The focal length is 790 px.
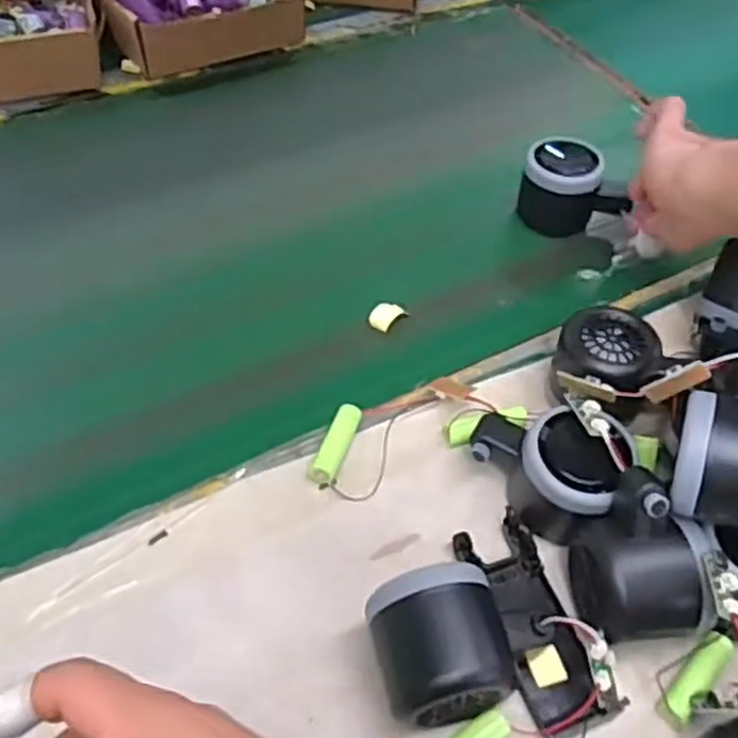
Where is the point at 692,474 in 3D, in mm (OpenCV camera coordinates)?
(142, 46, 349)

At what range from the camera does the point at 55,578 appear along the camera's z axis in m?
0.398

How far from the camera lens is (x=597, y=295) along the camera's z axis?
571mm

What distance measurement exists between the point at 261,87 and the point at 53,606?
475 mm

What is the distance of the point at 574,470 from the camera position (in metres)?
0.396

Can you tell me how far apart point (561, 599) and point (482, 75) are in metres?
0.542

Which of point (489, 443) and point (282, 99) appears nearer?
point (489, 443)

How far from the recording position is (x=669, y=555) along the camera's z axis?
1.206ft

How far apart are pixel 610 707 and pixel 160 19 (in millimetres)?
619

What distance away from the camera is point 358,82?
2.399 feet

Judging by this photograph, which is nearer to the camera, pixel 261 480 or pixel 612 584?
pixel 612 584

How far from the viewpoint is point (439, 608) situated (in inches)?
13.92

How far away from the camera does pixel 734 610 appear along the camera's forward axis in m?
0.344

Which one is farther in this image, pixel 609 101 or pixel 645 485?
pixel 609 101

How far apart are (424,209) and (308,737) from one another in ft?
1.651

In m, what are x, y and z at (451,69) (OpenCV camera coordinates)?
(0.081, -0.294, 0.762)

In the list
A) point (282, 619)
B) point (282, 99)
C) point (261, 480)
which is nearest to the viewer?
point (282, 619)

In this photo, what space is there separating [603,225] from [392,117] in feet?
0.753

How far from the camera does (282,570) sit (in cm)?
40.7

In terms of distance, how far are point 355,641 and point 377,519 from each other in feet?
0.218

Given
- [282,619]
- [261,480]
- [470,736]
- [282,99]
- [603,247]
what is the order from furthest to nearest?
1. [282,99]
2. [603,247]
3. [261,480]
4. [282,619]
5. [470,736]

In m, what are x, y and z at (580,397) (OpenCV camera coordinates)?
(0.112, 0.015, 0.418)

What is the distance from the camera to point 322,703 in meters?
0.371
